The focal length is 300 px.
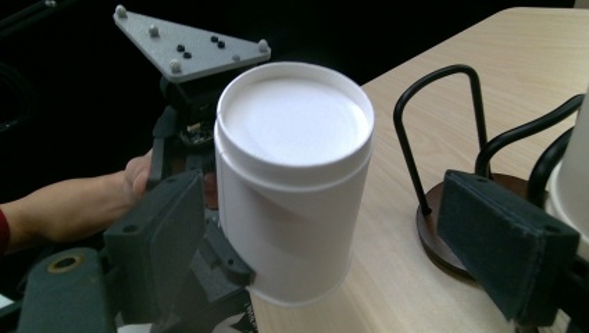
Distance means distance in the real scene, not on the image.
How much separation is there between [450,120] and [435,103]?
0.049 metres

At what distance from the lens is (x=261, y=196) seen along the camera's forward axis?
0.343 feet

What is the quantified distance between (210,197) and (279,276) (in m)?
0.075

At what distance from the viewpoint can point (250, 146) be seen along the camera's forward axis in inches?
4.12

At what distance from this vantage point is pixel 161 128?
0.647 ft

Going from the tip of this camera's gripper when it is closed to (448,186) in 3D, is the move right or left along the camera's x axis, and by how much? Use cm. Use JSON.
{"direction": "right", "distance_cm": 3.7}

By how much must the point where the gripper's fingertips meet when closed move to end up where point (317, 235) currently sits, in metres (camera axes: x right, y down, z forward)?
(0.000, 0.021, 0.007)

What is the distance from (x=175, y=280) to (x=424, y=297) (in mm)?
214

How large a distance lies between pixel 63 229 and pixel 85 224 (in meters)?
0.032

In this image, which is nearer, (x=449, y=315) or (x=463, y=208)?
(x=463, y=208)

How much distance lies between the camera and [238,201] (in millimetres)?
116

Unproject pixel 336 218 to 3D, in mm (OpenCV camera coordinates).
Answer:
(17, 20, 117)

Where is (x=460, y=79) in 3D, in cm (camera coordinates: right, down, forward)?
(23.9, -12.4, 43.1)

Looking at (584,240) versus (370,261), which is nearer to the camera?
(584,240)

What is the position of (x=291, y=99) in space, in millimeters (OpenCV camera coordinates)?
(-1, -27, 124)

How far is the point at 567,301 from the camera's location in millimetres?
61

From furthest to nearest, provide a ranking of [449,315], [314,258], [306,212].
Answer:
[449,315], [314,258], [306,212]

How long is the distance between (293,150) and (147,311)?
2.46 inches

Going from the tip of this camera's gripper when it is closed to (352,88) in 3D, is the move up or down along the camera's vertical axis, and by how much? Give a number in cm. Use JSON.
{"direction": "up", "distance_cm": 3.9}

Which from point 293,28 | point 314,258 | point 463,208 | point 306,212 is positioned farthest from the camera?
point 293,28

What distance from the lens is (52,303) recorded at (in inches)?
1.99

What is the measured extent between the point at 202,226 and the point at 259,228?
0.030 metres

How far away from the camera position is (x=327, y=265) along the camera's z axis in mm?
141

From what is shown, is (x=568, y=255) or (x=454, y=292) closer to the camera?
(x=568, y=255)

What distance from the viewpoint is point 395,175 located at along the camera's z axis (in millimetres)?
340

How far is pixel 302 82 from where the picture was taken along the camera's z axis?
130 mm

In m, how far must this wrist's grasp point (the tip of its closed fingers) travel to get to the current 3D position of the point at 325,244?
0.031
